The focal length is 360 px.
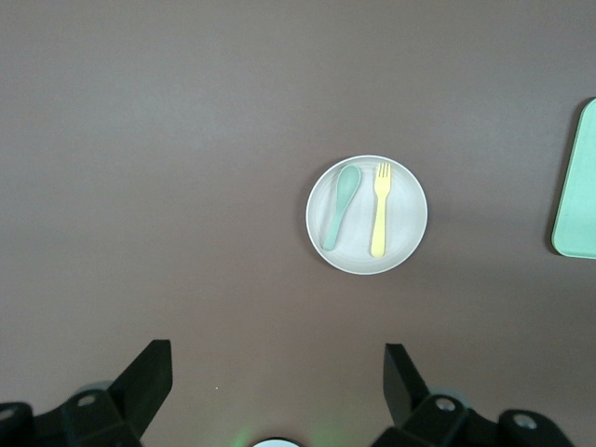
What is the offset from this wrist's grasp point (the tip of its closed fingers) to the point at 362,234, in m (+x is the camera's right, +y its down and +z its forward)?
(0.117, -0.051, 0.460)

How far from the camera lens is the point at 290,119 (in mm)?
593

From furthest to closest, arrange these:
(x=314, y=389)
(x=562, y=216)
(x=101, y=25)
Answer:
(x=314, y=389) → (x=562, y=216) → (x=101, y=25)

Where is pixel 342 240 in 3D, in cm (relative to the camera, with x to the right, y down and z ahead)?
(7.1, 2.3, 62.6)

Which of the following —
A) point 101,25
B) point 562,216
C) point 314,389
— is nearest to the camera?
point 101,25

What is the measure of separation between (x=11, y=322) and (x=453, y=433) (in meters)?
0.827

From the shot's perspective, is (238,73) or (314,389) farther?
(314,389)

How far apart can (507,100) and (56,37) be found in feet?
2.408

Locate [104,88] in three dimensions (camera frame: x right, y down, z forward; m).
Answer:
(-0.321, -0.227, 0.586)

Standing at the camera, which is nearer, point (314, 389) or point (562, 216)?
point (562, 216)

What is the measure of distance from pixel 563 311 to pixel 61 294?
0.917 meters

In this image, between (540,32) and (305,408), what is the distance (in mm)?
763

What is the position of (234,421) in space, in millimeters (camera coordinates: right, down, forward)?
(-131, 380, 703)

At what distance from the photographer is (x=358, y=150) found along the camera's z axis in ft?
1.975

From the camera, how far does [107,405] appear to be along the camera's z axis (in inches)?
4.03

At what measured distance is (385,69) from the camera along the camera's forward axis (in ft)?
1.889

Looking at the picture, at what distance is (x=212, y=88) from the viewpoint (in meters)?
0.584

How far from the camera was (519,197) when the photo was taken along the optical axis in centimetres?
61.2

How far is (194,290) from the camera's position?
2.138 feet

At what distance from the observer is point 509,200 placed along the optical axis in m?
0.613

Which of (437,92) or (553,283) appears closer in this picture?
(437,92)

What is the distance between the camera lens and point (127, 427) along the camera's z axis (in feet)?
0.284

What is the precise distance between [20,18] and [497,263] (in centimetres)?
88.5

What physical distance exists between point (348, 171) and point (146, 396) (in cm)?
51.1

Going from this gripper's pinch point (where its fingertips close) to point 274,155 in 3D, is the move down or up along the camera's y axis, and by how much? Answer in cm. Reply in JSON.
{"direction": "up", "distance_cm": 18.4}

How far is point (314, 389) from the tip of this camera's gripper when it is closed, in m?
0.580

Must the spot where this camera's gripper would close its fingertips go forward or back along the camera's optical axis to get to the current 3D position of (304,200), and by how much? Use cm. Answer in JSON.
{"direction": "forward", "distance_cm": 45.5}
